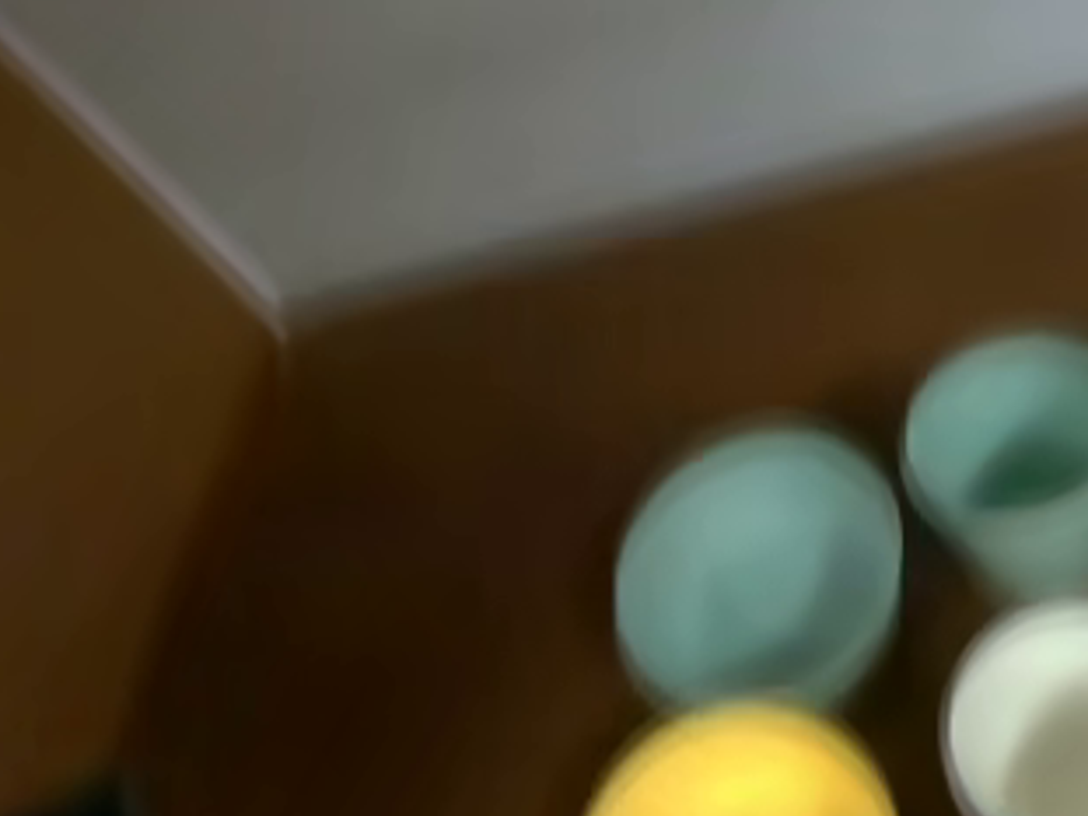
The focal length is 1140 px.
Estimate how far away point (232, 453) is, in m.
0.703
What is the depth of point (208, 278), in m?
0.722
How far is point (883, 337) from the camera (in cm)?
55.0
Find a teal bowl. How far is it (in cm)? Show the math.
Position in the image: (760, 555)
Edge pixels: (620, 565), (900, 565)
Apparent size = 900 - 620 = 280 px
True size ≈ 11.5 cm
Depth = focal length · true size / apparent size = 1140 · 11.5 / 280 = 46.8 cm
